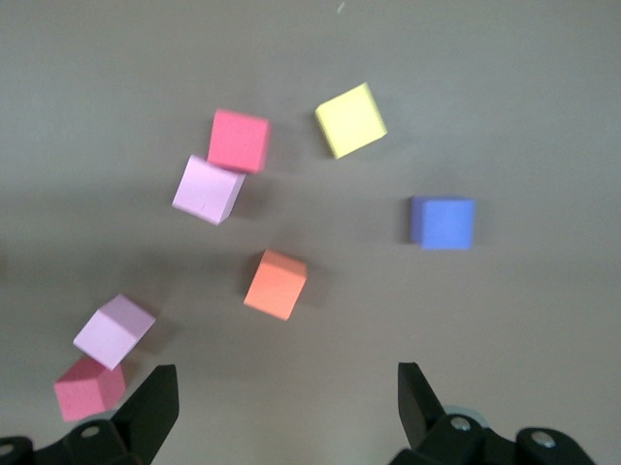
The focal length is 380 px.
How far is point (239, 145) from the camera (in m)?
0.431
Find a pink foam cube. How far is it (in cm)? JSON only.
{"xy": [89, 389], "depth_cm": 50.1}
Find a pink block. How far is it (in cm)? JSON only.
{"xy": [240, 136], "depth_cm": 42.8}
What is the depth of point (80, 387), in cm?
50.0
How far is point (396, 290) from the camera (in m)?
0.531
